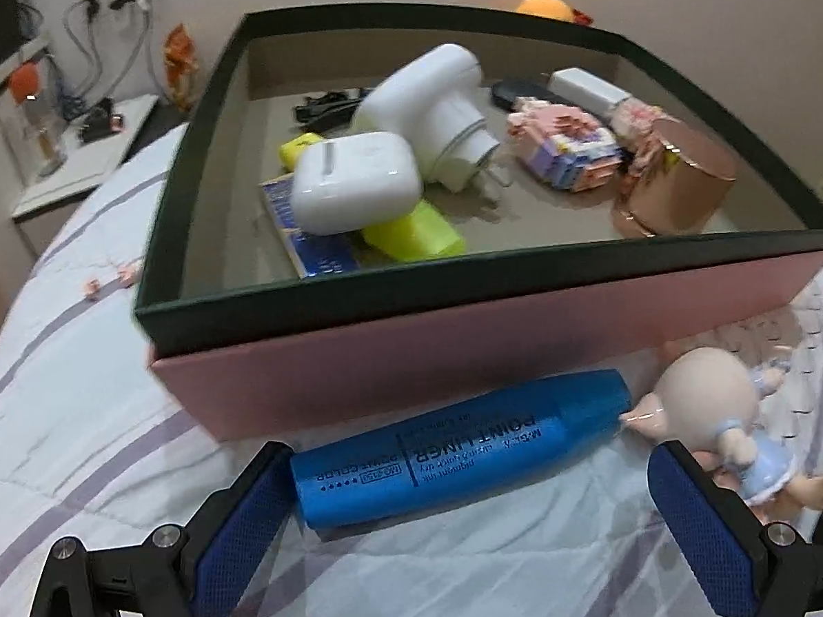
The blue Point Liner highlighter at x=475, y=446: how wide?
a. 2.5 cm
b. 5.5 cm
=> a
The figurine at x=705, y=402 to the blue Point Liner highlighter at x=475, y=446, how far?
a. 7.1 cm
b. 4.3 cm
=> a
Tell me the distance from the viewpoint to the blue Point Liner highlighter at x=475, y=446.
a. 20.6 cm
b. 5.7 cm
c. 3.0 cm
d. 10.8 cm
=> d
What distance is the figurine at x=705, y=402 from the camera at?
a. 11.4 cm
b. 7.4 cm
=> a
